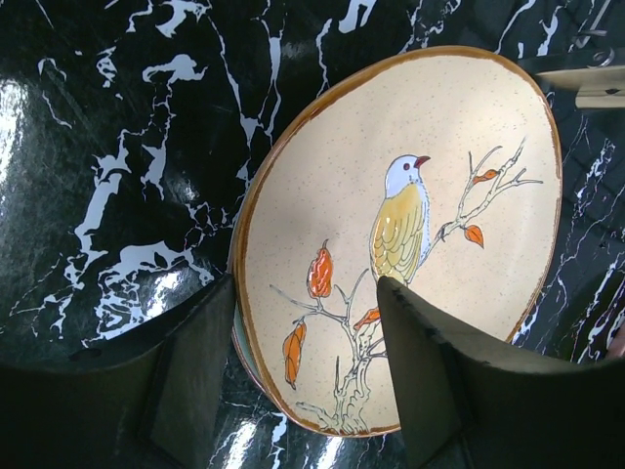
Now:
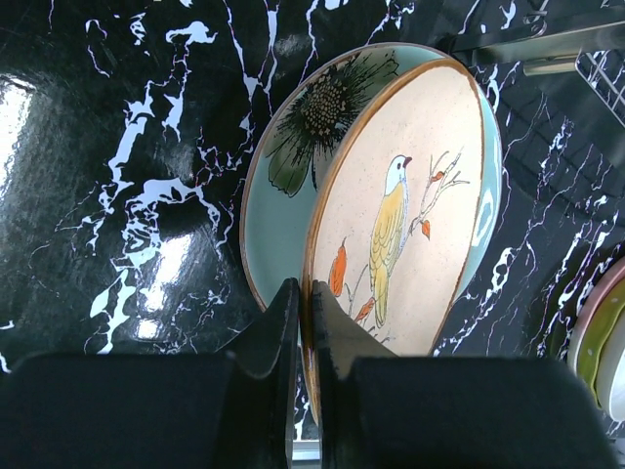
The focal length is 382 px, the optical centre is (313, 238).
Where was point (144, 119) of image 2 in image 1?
[117, 176]
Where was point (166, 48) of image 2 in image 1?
[143, 89]
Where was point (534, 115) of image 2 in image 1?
[573, 141]
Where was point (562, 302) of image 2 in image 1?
[593, 336]
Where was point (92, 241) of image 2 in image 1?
[58, 323]
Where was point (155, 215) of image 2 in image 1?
[136, 286]
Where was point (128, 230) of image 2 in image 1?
[103, 306]
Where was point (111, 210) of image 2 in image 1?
[81, 285]
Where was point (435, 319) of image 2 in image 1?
hidden
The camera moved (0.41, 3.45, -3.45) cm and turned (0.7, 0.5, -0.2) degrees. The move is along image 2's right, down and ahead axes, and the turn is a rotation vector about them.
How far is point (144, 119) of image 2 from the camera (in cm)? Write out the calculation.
Match in image 1: (117, 176)
Lens distortion: small
Corrected for the turn = (117, 176) rotated by (-0.7, -0.5, 0.2) degrees = (113, 180)
Disparity in y = 180 - 119 = 61 px
Pixels from centre = 180 - 238 = -58 px
Depth = (focal length × move down - pixels from centre × move ahead) / disparity = (382 × 3.45 - (-58) × (-3.45)) / 61 = (1317.9 - 200.1) / 61 = 1117.8 / 61 = 18.3 cm
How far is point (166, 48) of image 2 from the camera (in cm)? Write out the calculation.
Match in image 1: (143, 89)
Lens distortion: small
Corrected for the turn = (143, 89) rotated by (-0.7, -0.5, 0.2) degrees = (140, 93)
Disparity in y = 93 - 48 = 45 px
Pixels from centre = 93 - 238 = -145 px
Depth = (focal length × move down - pixels from centre × move ahead) / disparity = (382 × 3.45 - (-145) × (-3.45)) / 45 = (1317.9 - 500.25) / 45 = 817.65 / 45 = 18.2 cm
